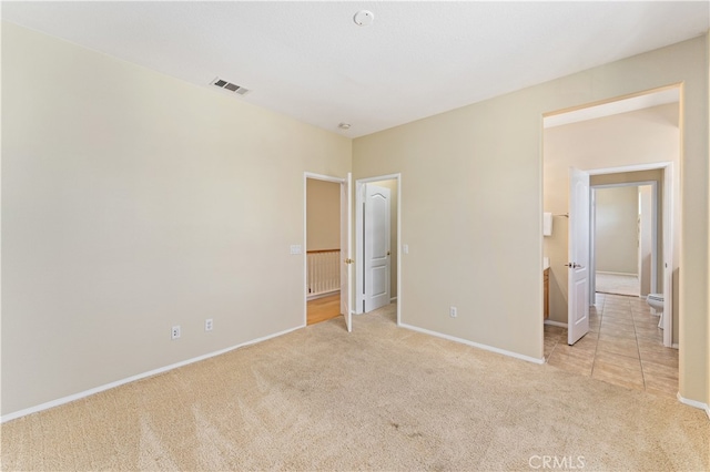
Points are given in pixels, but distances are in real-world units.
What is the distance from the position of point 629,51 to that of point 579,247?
2.14m

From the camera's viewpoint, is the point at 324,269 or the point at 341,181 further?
the point at 324,269

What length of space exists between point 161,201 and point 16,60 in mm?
1309

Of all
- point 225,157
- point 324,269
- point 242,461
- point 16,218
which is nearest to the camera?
point 242,461

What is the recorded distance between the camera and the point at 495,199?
3.27m

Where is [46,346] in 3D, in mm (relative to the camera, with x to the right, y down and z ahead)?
(-2380, 850, 2207)

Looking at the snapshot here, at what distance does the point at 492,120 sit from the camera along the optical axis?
3.26 meters

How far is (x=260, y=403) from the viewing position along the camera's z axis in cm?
227

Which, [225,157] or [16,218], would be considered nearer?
[16,218]

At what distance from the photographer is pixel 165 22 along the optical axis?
207 cm

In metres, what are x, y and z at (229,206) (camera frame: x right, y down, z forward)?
(-1.44, -0.34, 3.27)

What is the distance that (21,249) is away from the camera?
2104mm

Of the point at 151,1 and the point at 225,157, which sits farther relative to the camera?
the point at 225,157

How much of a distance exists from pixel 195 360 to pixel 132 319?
2.49ft

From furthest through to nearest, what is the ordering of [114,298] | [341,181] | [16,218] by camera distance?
[341,181], [114,298], [16,218]

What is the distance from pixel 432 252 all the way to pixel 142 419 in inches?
130

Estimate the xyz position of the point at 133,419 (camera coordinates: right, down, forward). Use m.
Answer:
(-1.60, 1.33, 2.07)

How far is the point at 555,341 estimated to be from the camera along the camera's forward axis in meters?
3.54

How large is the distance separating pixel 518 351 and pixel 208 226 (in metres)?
3.63

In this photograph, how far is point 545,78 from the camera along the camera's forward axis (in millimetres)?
2818

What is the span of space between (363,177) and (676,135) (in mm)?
3895

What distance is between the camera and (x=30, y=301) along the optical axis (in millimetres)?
2145

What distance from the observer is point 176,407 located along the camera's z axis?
221cm
